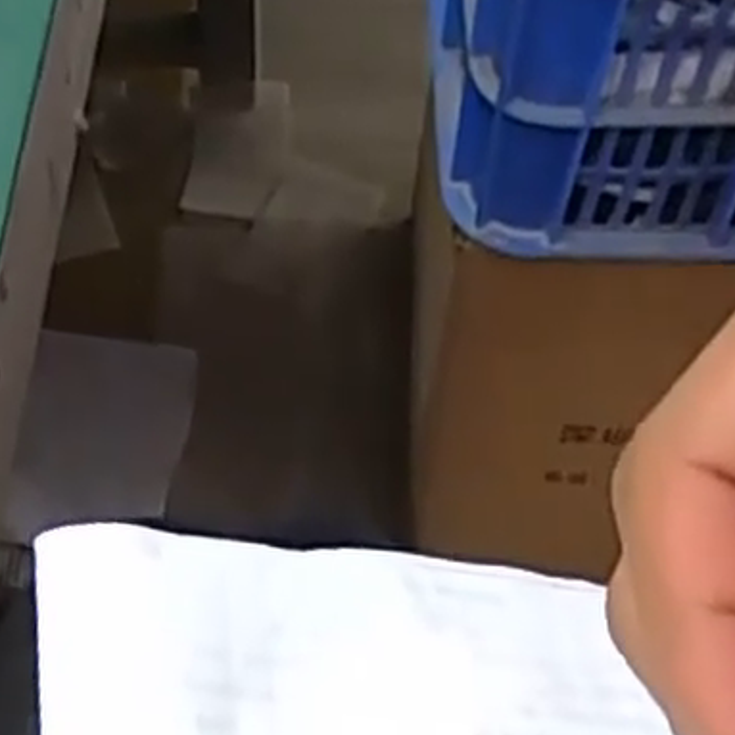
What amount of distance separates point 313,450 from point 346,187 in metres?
0.251

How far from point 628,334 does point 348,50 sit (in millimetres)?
643

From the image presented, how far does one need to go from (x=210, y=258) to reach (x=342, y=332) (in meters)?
0.139

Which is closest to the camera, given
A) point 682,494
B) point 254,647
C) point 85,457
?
point 682,494

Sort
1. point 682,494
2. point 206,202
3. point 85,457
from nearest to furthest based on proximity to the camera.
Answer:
1. point 682,494
2. point 85,457
3. point 206,202

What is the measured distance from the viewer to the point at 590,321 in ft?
2.679

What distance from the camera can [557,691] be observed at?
0.271m

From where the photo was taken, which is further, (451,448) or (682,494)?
(451,448)

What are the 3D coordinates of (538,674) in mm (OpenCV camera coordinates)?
(32, 59, 272)

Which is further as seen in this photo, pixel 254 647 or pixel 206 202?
pixel 206 202

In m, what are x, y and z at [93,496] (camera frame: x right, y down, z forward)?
(-0.226, 0.106, 1.108)

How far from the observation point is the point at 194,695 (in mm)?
236

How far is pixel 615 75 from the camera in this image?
625 millimetres

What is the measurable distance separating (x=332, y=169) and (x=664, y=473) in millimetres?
1088

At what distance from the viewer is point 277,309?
114.2 centimetres

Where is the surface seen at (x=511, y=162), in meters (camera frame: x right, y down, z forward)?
(0.068, -0.099, 0.673)

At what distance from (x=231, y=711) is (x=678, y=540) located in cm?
10.5

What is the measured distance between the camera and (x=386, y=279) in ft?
3.817

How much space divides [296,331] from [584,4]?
1.871ft

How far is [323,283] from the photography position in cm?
115.6

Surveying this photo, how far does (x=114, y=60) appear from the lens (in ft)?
4.035

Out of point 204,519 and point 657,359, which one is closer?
point 657,359

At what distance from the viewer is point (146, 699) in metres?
0.233
